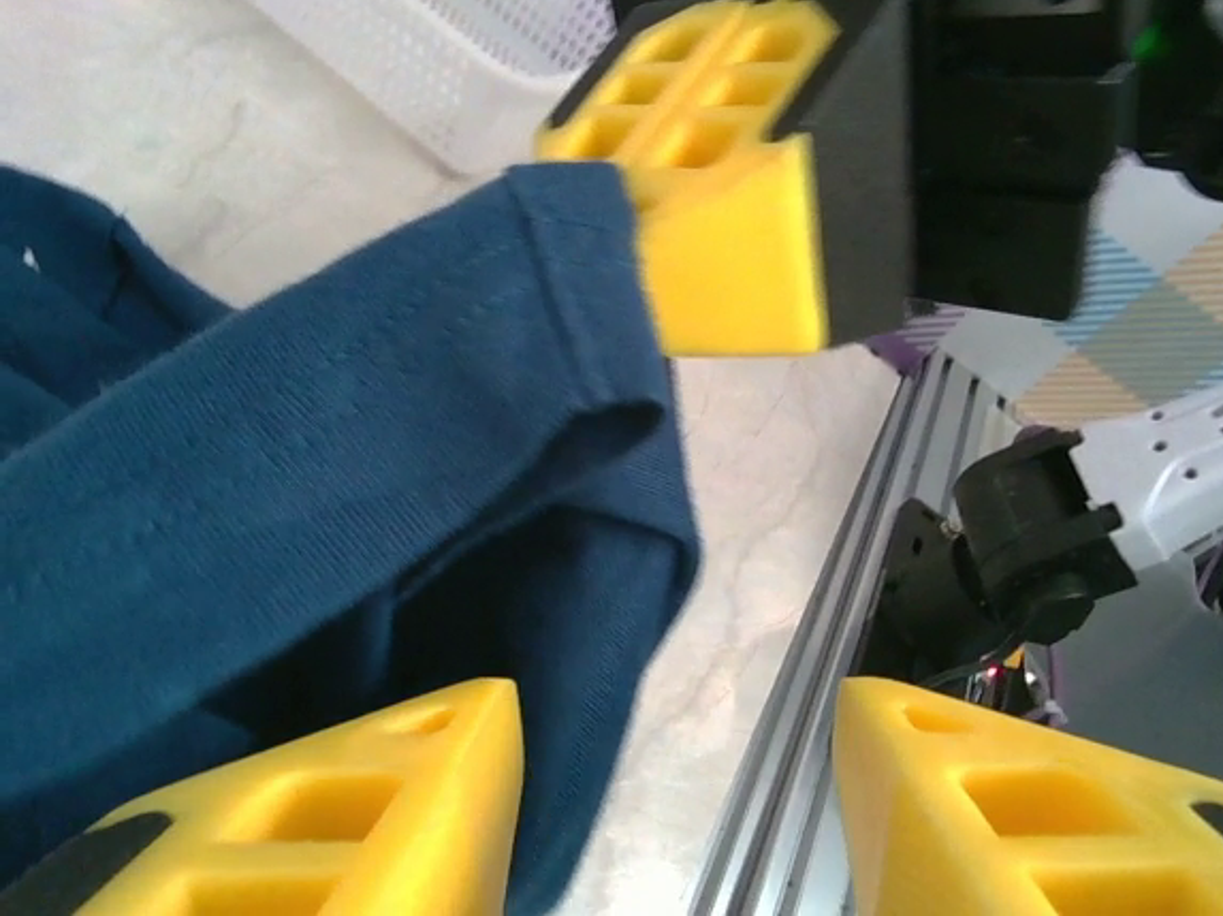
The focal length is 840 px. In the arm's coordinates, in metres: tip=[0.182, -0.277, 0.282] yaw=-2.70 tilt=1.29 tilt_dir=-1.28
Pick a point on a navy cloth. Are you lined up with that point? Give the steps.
Navy cloth: at (387, 483)
Where the gripper would land if lowered straight down: (547, 836)
Error right in the picture ~ -0.038 m
Error up in the picture ~ 0.017 m
Picture right, in the arm's axes = (cos(yaw), sin(yaw)) = (cos(-2.70), sin(-2.70)) = (-0.904, -0.427)
Picture up, in the arm's axes = (-sin(yaw), cos(yaw)) = (0.427, -0.904)
Move = error right * picture right + error up * picture up = -0.038 * (-0.904, -0.427) + 0.017 * (0.427, -0.904) = (0.042, 0.001) m
Goal = tip + move = (0.182, -0.277) + (0.042, 0.001) = (0.224, -0.276) m
Distance to move = sqrt(0.042**2 + 0.001**2) = 0.042 m
Lined up (within 0.02 m)? 0.042 >= 0.02, so no
